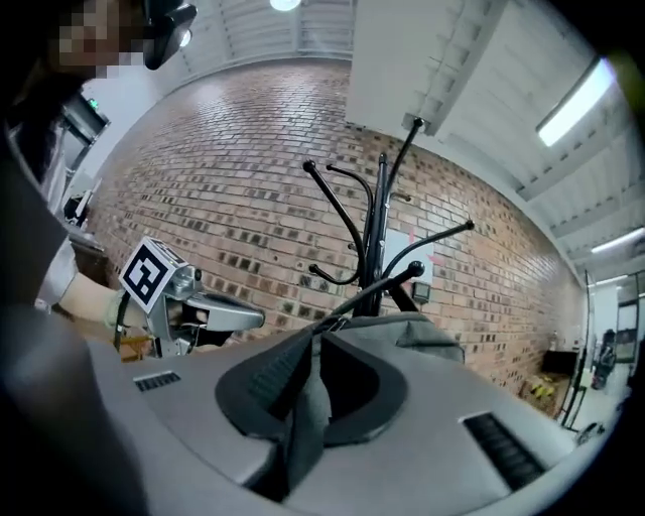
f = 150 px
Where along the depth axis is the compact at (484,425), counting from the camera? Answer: I can't tell, because I don't see any compact.
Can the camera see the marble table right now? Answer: no
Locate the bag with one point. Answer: (432,332)
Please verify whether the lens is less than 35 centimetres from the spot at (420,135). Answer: no
